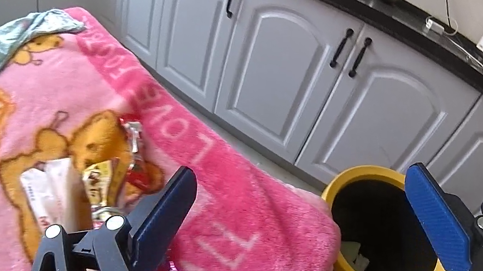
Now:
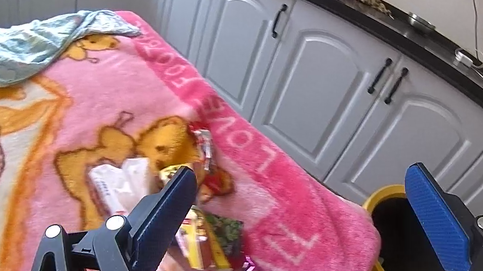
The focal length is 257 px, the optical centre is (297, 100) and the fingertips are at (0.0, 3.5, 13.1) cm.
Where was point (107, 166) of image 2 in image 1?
[33, 170]
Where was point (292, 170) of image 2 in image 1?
[229, 159]
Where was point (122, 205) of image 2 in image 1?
[45, 210]
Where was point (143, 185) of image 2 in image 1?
[64, 188]
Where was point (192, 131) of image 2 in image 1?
[123, 124]
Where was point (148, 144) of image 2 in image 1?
[80, 143]
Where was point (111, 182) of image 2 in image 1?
[37, 187]
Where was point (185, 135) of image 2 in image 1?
[115, 130]
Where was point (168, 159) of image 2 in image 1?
[95, 157]
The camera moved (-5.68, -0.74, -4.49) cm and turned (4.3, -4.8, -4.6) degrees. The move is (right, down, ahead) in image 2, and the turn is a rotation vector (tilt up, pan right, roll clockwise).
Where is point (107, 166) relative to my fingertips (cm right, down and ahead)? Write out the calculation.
Match in image 1: (33, 170)
Lens distortion: too large to triangulate
Depth ≈ 19.9 cm
Right of the camera ≈ -19.0 cm
Down from the camera ≈ 6.6 cm
From the fingertips = (right, down, depth) − fingertips = (-19.0, 6.6, 19.9) − (0.0, 3.5, 13.1) = (-19.0, 3.1, 6.8) cm
If I closed now, would that point be between the fingertips? no
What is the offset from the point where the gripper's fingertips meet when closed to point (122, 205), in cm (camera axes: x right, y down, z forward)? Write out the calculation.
Match in image 1: (45, 210)
Lens distortion: too large to triangulate
Depth ≈ 17.9 cm
Right of the camera ≈ -16.0 cm
Down from the camera ≈ 9.6 cm
From the fingertips = (right, down, depth) − fingertips = (-16.0, 9.6, 17.9) − (0.0, 3.5, 13.1) = (-16.0, 6.1, 4.8) cm
If I closed now, would that point be between the fingertips? no
